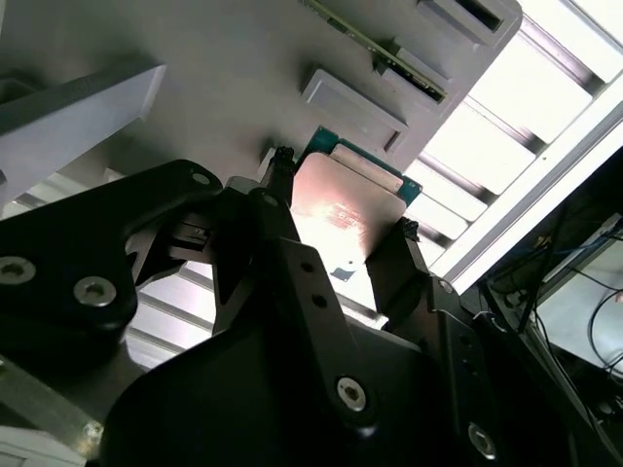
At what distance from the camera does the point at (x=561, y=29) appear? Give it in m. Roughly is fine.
Somewhere near 0.19 m.
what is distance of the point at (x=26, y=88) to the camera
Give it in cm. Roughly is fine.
20 cm, roughly.
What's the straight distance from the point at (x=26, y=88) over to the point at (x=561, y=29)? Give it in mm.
Looks like 274 mm.
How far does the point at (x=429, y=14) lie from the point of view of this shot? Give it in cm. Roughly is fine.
18 cm from the camera.
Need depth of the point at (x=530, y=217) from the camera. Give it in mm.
Looks like 248 mm.
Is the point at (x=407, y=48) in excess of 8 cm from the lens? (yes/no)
Yes
